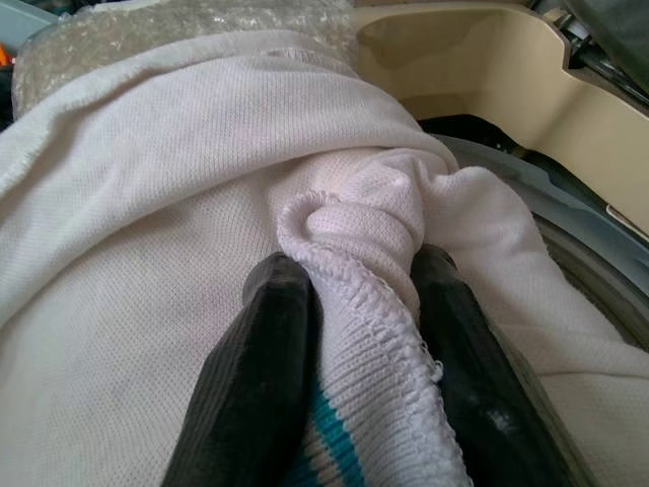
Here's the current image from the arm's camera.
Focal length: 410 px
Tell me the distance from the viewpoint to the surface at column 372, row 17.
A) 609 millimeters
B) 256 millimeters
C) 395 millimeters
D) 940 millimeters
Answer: B) 256 millimeters
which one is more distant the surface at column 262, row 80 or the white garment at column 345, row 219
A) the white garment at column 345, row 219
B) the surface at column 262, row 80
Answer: B) the surface at column 262, row 80
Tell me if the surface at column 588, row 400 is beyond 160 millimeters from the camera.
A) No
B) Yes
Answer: A) No
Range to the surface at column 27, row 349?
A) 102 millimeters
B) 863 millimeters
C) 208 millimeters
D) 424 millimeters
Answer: A) 102 millimeters
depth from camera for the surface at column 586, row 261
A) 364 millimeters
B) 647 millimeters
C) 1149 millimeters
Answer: A) 364 millimeters
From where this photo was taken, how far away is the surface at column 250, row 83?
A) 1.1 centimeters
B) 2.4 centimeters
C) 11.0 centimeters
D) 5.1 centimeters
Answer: C) 11.0 centimeters
